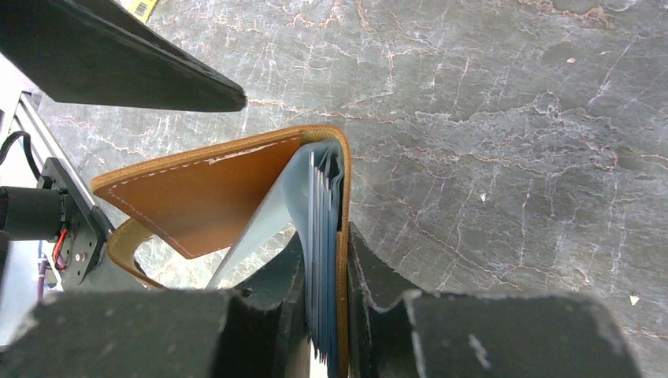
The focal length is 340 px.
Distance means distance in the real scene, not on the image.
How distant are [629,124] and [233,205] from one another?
170 millimetres

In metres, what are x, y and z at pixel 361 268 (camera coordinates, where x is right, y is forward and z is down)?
(0.008, 0.092, 0.021)

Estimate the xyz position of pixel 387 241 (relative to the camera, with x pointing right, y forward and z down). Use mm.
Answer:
(33, 200, 30)

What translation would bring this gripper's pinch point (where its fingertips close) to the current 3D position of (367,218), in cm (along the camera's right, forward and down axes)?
(2.3, 5.9, 0.1)

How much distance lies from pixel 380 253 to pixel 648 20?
165 mm

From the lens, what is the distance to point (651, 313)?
13.7 centimetres

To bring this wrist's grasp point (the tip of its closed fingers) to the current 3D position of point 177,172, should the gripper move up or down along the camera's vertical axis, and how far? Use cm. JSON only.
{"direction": "up", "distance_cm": 2.2}

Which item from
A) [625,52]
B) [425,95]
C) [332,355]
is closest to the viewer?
[332,355]

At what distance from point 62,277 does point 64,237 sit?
51 mm

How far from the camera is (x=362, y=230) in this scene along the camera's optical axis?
21.0 cm

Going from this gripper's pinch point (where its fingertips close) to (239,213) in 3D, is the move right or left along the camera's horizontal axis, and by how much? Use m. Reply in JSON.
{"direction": "left", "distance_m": 0.034}

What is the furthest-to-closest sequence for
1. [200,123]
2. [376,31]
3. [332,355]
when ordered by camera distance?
[200,123], [376,31], [332,355]

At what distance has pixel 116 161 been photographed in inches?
15.02

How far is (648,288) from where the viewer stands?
0.453ft

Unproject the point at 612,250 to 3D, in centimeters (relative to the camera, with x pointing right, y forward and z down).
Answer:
(12.1, 14.5, 2.6)

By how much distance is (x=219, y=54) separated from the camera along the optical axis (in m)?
0.301

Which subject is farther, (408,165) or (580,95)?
(408,165)

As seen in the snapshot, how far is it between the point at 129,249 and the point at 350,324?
92 millimetres

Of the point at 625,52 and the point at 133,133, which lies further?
the point at 133,133

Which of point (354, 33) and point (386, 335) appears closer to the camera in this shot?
point (386, 335)

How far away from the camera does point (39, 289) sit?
449mm

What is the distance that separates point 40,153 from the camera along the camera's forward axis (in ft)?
1.669

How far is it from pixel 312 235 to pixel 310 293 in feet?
0.054

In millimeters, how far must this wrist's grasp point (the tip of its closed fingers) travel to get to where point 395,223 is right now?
63

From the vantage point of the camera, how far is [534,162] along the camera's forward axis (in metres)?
0.164

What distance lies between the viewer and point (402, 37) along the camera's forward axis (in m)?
0.207

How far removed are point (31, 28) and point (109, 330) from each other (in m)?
0.116
